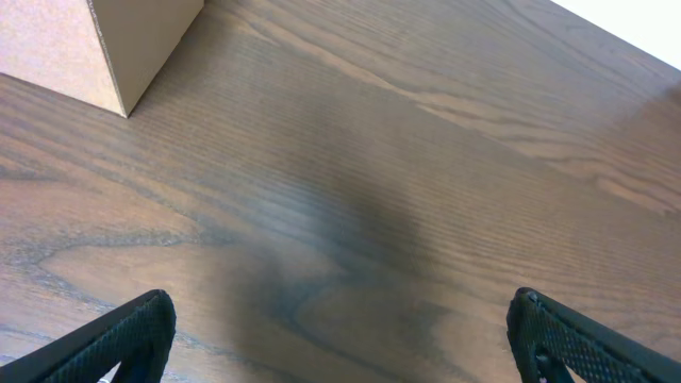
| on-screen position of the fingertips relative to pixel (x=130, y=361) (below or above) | Above |
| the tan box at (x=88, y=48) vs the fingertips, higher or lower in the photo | Higher |
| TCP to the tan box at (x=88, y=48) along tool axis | 12.5 cm |
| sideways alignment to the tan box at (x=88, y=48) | Left 13.4 cm |
